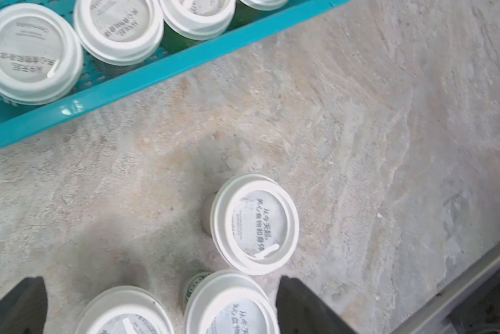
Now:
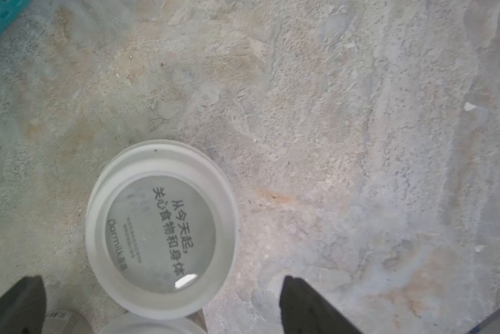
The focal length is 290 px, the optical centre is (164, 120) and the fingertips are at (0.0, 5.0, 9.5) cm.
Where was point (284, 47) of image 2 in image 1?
[299, 151]
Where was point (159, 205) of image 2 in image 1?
[257, 209]
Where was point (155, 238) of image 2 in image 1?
[251, 227]
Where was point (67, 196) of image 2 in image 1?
[154, 197]
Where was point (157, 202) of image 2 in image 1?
[257, 207]
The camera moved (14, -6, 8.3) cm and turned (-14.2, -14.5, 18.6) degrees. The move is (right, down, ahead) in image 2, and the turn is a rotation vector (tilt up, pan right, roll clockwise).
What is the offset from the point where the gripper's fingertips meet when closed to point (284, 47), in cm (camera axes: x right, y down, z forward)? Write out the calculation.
In image 1: (299, 151)
Lens distortion: small
Corrected for the turn = (299, 151) rotated by (14.2, 14.5, -18.6) degrees = (398, 11)
Disparity in x = 398 - 284 = 114 px
Pixels from centre = 398 - 164 = 234 px
Depth = (focal length * move right - pixels from centre * move ahead) / disparity = (290 * 14 - 234 * 8.3) / 114 = (4060 - 1942.2) / 114 = 2117.8 / 114 = 18.6 cm
Right of the camera: about 7.7 cm
Down from the camera: about -4.4 cm
From the fingertips = (right, down, depth) - fingertips = (7.7, -4.4, 18.6) - (0.0, 5.0, 9.5) = (7.7, -9.4, 9.1) cm
Is that point where the fingertips would close? no
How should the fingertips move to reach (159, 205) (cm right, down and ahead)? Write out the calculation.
In image 1: (257, 209)
Lens distortion: small
Corrected for the turn = (257, 209) rotated by (14.2, 14.5, -18.6) degrees = (357, 92)
Disparity in x = 357 - 159 = 198 px
Pixels from centre = 357 - 164 = 193 px
Depth = (focal length * move right - pixels from centre * move ahead) / disparity = (290 * 14 - 193 * 8.3) / 198 = (4060 - 1601.9) / 198 = 2458.1 / 198 = 12.4 cm
Right of the camera: about -0.2 cm
Down from the camera: about 3.4 cm
From the fingertips = (right, down, depth) - fingertips = (-0.2, 3.4, 12.4) - (0.0, 5.0, 9.5) = (-0.2, -1.6, 2.9) cm
Is that point where the fingertips would close? no
